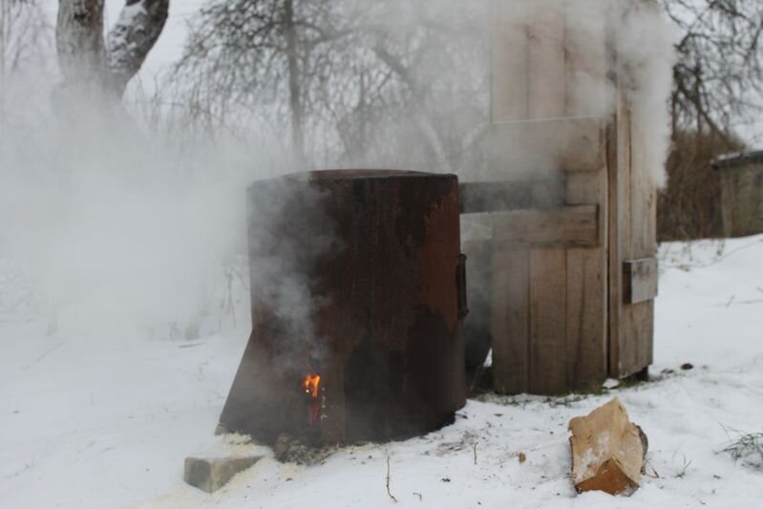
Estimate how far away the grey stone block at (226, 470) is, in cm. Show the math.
Endpoints: (184, 460), (261, 458)
True size ~ 24.9 cm
Apparent size = sqrt((261 - 184)**2 + (460 - 458)**2) = 77 px
Focal length ~ 660 px
Distance = focal length * true size / apparent size = 660 * 24.9 / 77 = 213.4 cm
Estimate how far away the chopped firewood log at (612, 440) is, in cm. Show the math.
Endpoints: (613, 398), (613, 495)
True size ~ 27.5 cm
Apparent size = 495 - 398 = 97 px
Distance = focal length * true size / apparent size = 660 * 27.5 / 97 = 187.1 cm
